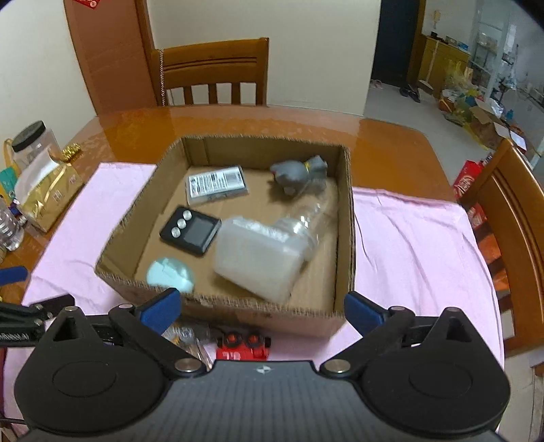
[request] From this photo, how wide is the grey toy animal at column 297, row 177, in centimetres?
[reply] 4.2
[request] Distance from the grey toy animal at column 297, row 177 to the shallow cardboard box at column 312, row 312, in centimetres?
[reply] 18.6
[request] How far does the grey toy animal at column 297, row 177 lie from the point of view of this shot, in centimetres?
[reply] 31.8
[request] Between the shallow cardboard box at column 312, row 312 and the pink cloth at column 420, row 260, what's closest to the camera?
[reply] shallow cardboard box
